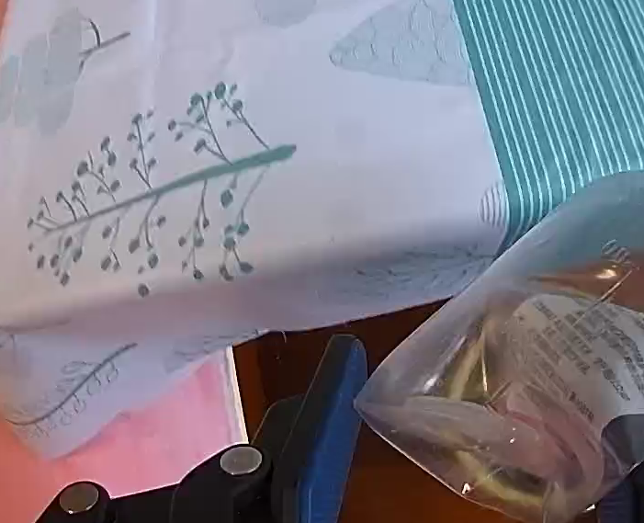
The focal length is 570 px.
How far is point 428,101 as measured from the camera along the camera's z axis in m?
0.214

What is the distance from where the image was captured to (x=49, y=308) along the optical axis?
0.232 meters

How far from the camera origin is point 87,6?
0.876 ft

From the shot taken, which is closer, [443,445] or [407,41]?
[443,445]

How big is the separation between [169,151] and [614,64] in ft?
0.627

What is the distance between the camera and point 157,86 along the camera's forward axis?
0.796 ft

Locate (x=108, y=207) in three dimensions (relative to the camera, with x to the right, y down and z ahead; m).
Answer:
(-0.094, -0.021, 0.234)

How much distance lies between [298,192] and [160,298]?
0.239 ft

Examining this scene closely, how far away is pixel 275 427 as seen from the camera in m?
0.092

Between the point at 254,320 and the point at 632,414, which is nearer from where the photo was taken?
the point at 632,414

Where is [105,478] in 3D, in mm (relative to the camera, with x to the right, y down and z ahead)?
(-164, 155, 370)

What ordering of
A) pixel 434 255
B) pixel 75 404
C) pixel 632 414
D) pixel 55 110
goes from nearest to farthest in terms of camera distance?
1. pixel 632 414
2. pixel 434 255
3. pixel 55 110
4. pixel 75 404

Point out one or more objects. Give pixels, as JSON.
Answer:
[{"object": "crushed clear plastic bottle", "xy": [613, 320]}]

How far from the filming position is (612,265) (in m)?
0.084

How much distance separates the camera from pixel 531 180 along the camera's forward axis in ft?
0.652

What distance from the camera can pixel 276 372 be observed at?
85.0 centimetres

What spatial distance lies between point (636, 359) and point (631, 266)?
16mm

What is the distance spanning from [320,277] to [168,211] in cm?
6.8
